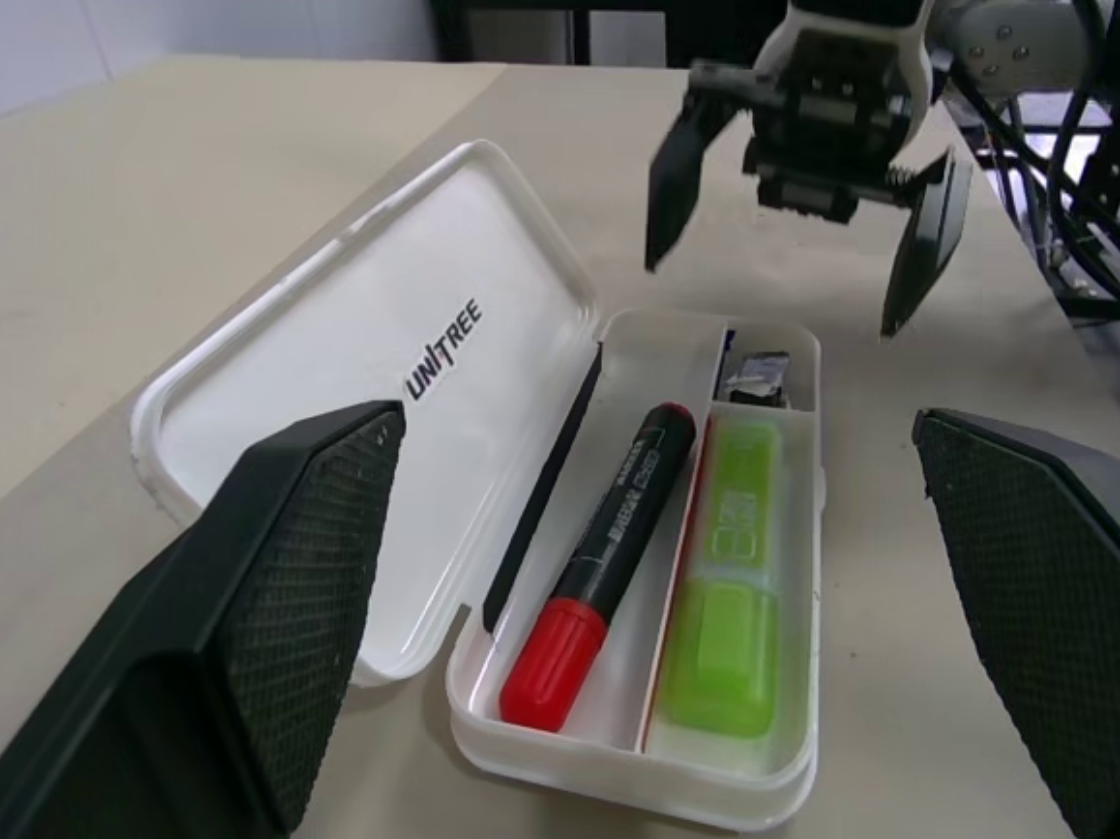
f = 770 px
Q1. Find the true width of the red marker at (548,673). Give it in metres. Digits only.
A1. 0.017

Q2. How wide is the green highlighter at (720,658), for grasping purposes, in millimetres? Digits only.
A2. 26

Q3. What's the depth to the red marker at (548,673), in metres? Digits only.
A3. 0.188

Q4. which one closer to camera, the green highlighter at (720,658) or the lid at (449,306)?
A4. green highlighter

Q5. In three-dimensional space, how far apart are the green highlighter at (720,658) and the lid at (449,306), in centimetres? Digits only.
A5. 14.1

